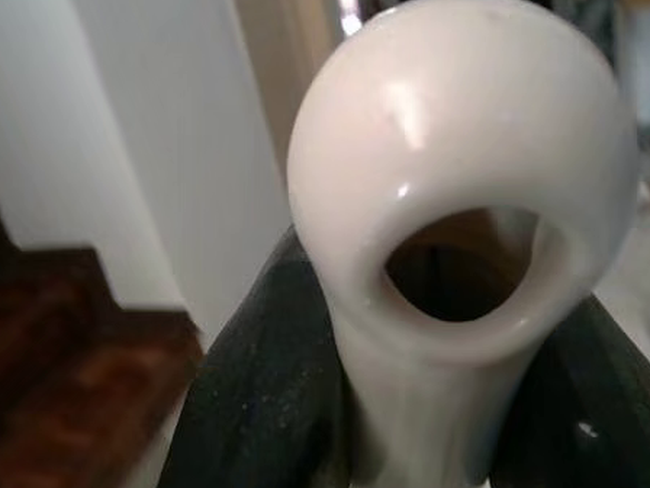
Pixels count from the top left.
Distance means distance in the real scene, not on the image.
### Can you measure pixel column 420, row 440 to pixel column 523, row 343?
My estimate is 18 millimeters.

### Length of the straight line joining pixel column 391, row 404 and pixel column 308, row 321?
I'd say 12 millimeters.

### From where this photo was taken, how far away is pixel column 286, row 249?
73 millimeters, roughly.

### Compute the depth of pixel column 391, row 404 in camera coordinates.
Roughly 62 millimeters.

